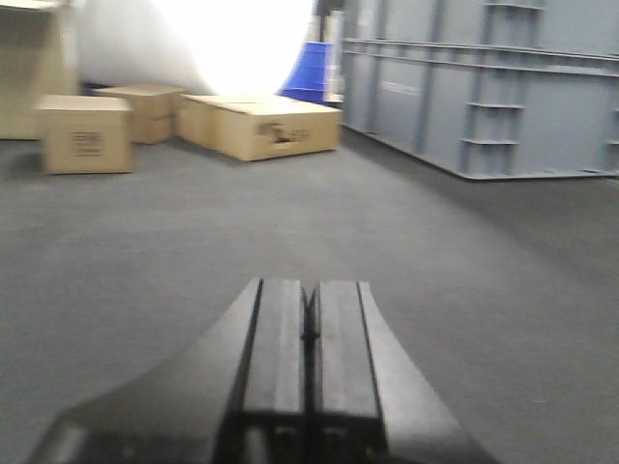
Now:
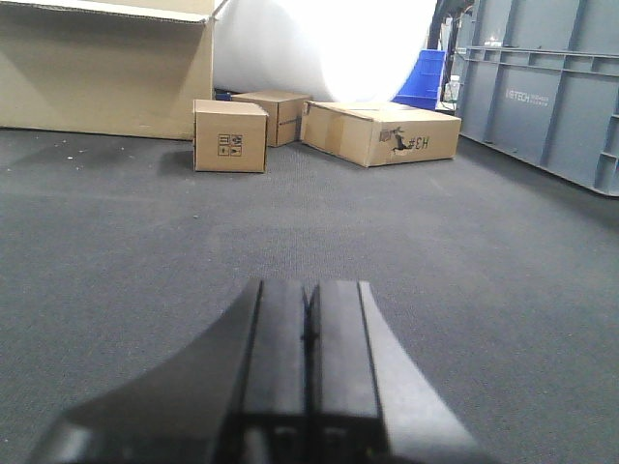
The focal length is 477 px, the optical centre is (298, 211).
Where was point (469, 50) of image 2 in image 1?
[347, 43]
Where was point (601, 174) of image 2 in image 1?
[465, 159]
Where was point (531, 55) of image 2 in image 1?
[400, 47]
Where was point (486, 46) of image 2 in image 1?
[361, 39]
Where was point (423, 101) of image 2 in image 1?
[310, 93]
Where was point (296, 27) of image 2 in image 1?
[165, 16]
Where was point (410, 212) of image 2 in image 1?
[283, 206]
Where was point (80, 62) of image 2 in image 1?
out of view
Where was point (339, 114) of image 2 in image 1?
[214, 108]
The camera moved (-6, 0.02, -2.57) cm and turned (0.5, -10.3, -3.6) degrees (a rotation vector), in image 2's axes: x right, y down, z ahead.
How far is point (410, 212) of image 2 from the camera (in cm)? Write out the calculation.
Same point in image 1: (283, 206)
Lens distortion: small
Without the rotation = (283, 206) rotated by (-0.5, 10.3, 3.6) degrees = (369, 212)
Shift in x = 369 − 410 = -41 px
Pixels from centre = 369 − 298 = 71 px
Depth = (focal length × move right − pixels from centre × move ahead) ÷ shift = (477 × (-6) − 71 × (-2.57)) ÷ (-41) = (-2862 − (-182.47)) ÷ (-41) = -2679.53 ÷ (-41) = 65.4 cm
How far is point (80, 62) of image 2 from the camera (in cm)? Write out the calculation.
Same point in image 1: out of view, so can't triangulate
Estimated depth ≈ 89.0 cm
